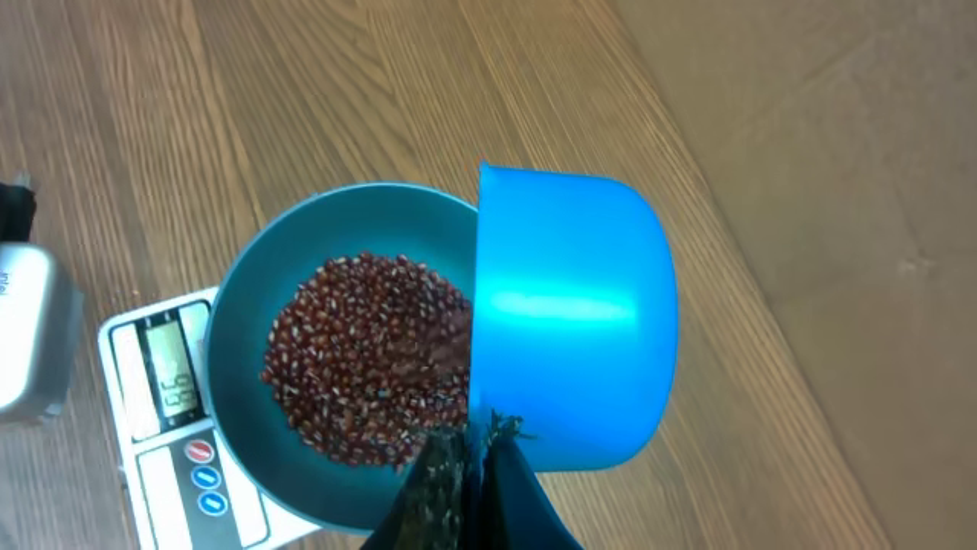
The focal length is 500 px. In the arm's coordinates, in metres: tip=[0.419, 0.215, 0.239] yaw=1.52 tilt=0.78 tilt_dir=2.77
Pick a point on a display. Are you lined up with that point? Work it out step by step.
Display: at (164, 336)
Where the gripper would land if lowered vertically: (380, 437)
Offset right in the picture ≈ -0.124 m
Offset up in the picture ≈ 0.055 m
Picture right, in the arm's axes = (cos(yaw), sin(yaw)) = (cos(1.52), sin(1.52)) = (0.051, 0.999)
Picture up, in the arm's axes = (-sin(yaw), cos(yaw)) = (-0.999, 0.051)
Move = offset right * picture right + offset up * picture up = -0.124 * (0.051, 0.999) + 0.055 * (-0.999, 0.051) = (-0.061, -0.121) m
New position = tip + move = (0.419, 0.215) + (-0.061, -0.121) = (0.358, 0.094) m
Length of the move = sqrt((-0.061)^2 + (-0.121)^2) = 0.136 m
Lined up (within 0.02 m)? 0.136 >= 0.02, so no
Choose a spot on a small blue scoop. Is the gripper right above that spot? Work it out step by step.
Small blue scoop: at (574, 341)
Where the gripper would land if lowered vertically: (380, 437)
Offset right in the picture ≈ 0.016 m
Offset up in the picture ≈ 0.022 m
Picture right, in the arm's axes = (cos(yaw), sin(yaw)) = (cos(1.52), sin(1.52)) = (0.051, 0.999)
Picture up, in the arm's axes = (-sin(yaw), cos(yaw)) = (-0.999, 0.051)
Move = offset right * picture right + offset up * picture up = 0.016 * (0.051, 0.999) + 0.022 * (-0.999, 0.051) = (-0.021, 0.017) m
New position = tip + move = (0.419, 0.215) + (-0.021, 0.017) = (0.398, 0.232) m
Length of the move = sqrt((-0.021)^2 + 0.017^2) = 0.027 m
Lined up (within 0.02 m)? 0.027 >= 0.02, so no
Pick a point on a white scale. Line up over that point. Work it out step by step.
White scale: at (202, 509)
Where the gripper would land if lowered vertically: (380, 437)
Offset right in the picture ≈ -0.089 m
Offset up in the picture ≈ -0.038 m
Picture right, in the arm's axes = (cos(yaw), sin(yaw)) = (cos(1.52), sin(1.52)) = (0.051, 0.999)
Picture up, in the arm's axes = (-sin(yaw), cos(yaw)) = (-0.999, 0.051)
Move = offset right * picture right + offset up * picture up = -0.089 * (0.051, 0.999) + (-0.038) * (-0.999, 0.051) = (0.033, -0.091) m
New position = tip + move = (0.419, 0.215) + (0.033, -0.091) = (0.452, 0.124) m
Length of the move = sqrt(0.033^2 + (-0.091)^2) = 0.097 m
Lined up to begin with (within 0.02 m)? 0.097 >= 0.02, so no
